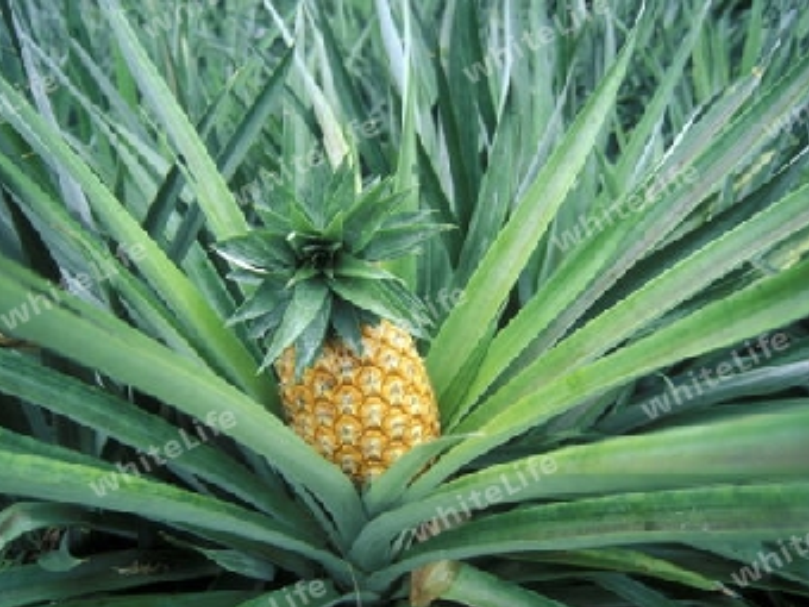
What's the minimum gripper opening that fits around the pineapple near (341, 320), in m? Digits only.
0.142
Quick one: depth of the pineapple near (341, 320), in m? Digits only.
0.964
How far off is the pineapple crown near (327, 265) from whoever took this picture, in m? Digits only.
0.949
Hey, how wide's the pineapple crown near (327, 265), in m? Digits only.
0.166
